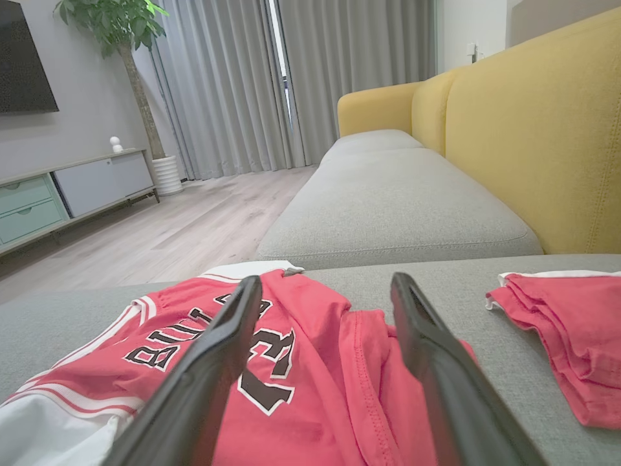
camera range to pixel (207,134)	3.8 m.
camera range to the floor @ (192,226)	2.1 m.
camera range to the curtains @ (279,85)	3.5 m.
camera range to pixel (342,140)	2.4 m.
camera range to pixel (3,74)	2.1 m.
